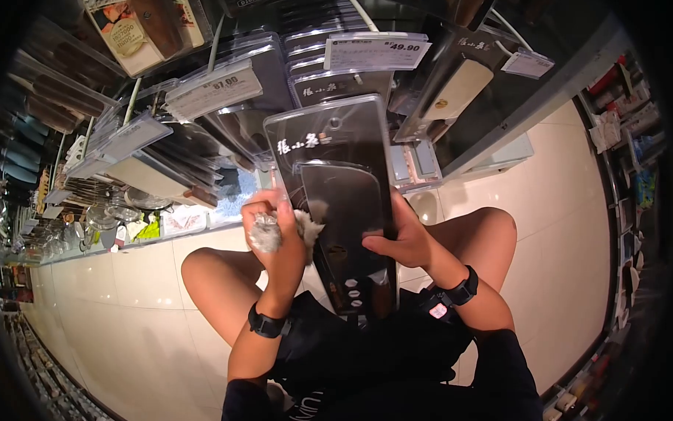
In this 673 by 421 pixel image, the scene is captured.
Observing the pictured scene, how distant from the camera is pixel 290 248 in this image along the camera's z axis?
25.3 centimetres

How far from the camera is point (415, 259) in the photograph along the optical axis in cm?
27.0

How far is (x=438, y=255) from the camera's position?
0.282 m

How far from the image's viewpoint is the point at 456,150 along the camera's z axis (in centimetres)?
73.0

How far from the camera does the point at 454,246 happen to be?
41.3cm

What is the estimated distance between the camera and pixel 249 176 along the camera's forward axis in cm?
69.7

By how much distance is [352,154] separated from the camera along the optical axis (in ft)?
0.770

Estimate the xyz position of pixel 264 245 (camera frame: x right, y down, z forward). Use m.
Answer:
(-0.076, 0.037, 0.231)

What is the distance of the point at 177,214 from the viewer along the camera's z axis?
0.672m

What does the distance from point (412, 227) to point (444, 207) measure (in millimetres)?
681

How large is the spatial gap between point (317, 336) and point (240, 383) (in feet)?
0.558

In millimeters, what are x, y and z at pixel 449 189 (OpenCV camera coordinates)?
(450, -83, 825)

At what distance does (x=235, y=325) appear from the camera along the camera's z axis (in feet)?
1.107

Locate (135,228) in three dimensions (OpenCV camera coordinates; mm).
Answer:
(-784, 74, 629)

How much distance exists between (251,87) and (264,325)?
0.945 feet

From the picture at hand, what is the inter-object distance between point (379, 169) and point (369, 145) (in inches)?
1.20

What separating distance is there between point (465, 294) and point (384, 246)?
159 mm
